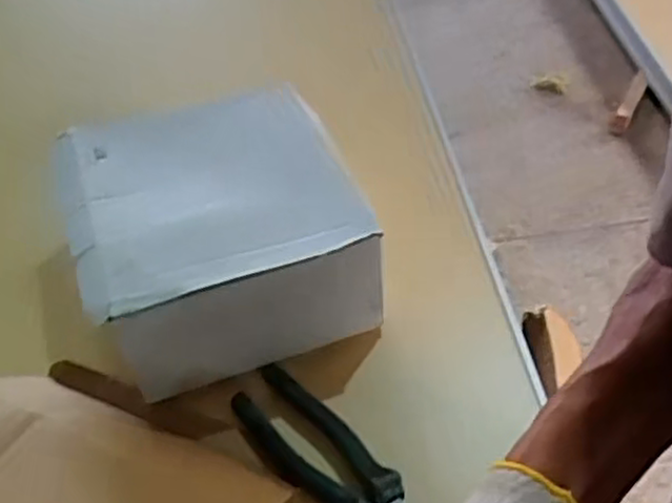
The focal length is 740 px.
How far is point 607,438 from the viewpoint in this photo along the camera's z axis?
1.184 ft

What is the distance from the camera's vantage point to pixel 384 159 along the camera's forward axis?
60.45 inches

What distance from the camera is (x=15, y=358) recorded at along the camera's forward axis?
640mm

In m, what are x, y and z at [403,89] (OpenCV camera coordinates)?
(0.125, -0.302, 1.402)

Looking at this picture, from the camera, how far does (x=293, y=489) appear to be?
0.50m

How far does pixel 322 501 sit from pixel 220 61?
0.91 meters

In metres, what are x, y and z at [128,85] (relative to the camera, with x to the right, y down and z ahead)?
(-0.354, -0.284, 1.276)

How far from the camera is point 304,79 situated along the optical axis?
1304 millimetres

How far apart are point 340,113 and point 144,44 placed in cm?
37.3

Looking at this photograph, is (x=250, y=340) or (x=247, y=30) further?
(x=247, y=30)

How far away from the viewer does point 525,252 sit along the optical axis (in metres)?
1.98

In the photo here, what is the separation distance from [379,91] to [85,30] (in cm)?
51.8

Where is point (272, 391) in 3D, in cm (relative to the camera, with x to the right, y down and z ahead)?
(-4.8, 10.6, 55.8)

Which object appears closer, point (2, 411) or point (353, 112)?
point (2, 411)

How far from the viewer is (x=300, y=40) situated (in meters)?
1.23

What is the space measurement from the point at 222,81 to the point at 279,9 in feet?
0.59

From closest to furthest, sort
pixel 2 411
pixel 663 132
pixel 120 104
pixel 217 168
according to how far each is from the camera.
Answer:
pixel 2 411, pixel 217 168, pixel 120 104, pixel 663 132

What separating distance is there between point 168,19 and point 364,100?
0.39 m

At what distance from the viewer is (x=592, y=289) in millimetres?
1854

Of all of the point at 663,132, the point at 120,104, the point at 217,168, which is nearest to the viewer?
the point at 217,168

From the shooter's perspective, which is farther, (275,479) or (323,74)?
(323,74)

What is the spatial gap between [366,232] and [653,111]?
2.05 meters

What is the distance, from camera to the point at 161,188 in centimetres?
56.0
